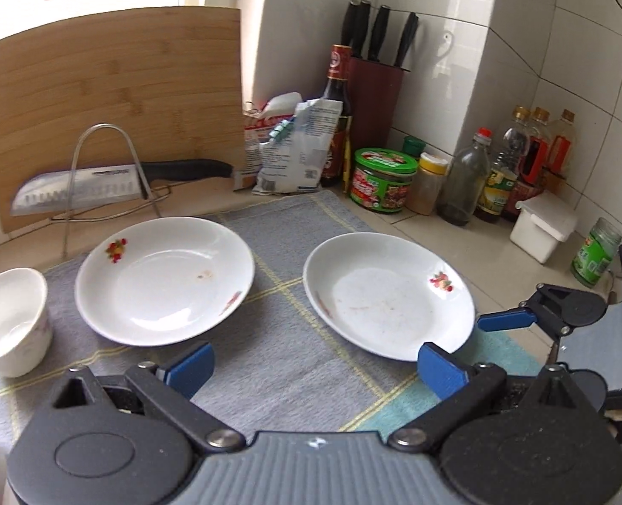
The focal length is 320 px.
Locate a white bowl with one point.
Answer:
[9,320]

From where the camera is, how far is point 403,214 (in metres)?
0.509

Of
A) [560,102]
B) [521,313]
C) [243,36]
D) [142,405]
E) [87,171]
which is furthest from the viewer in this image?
[560,102]

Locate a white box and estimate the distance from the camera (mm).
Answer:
[541, 226], 436 mm

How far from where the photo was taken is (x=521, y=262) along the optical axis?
1.489ft

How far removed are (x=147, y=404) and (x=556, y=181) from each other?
85.8cm

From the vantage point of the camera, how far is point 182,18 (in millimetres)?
308

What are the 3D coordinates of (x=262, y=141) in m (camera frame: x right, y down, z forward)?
(-0.077, -0.177, 0.481)

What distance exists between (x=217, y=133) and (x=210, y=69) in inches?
3.64

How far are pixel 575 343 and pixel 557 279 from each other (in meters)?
0.401

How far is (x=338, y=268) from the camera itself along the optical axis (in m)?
0.343

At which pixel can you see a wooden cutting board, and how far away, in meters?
(116, 99), 0.298 meters

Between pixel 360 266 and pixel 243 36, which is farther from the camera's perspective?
pixel 243 36

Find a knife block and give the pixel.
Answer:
(375,95)

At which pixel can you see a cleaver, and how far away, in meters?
[77, 185], 0.293 meters

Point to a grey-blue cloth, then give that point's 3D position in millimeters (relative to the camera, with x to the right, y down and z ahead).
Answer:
(286, 324), at (-23, 67, 291)

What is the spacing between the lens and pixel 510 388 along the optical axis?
3.01 inches

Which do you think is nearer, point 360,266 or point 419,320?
point 419,320

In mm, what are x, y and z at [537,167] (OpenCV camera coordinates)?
(450, -177, 500)

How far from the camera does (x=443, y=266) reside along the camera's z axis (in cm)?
34.2

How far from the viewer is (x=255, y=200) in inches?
18.62

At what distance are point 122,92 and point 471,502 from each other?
439 millimetres

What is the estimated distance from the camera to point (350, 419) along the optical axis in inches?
8.66
